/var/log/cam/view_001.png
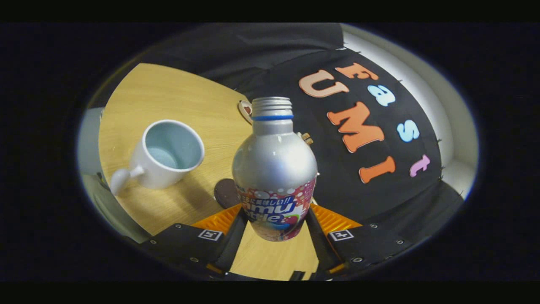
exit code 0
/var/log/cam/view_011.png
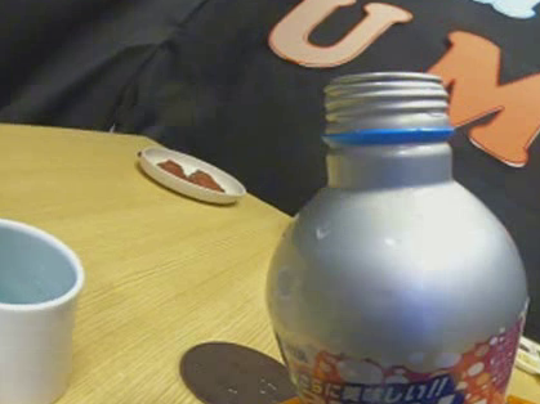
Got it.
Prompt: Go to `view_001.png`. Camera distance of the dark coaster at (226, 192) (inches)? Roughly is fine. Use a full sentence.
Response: The camera's distance to the dark coaster at (226, 192) comes out to 11 inches.

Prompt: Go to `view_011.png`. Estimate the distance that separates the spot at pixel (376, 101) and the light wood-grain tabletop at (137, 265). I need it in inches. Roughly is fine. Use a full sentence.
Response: The direct distance between the spot at pixel (376, 101) and the light wood-grain tabletop at (137, 265) works out to 14 inches.

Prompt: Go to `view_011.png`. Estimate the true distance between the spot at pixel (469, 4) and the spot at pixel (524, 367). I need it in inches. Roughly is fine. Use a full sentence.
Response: Going straight from the spot at pixel (469, 4) to the spot at pixel (524, 367) covers 33 inches.

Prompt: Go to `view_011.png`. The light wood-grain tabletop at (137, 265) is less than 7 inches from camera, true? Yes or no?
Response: No.

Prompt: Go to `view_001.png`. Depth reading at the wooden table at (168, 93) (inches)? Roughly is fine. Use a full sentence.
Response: The wooden table at (168, 93) is at a depth of 9 inches.

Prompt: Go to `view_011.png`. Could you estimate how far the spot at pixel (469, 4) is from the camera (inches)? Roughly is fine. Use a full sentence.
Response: The scene depth at the spot at pixel (469, 4) is 29 inches.

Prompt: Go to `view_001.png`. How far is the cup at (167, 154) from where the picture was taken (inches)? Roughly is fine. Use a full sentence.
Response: The cup at (167, 154) lies at roughly 7 inches from the camera.

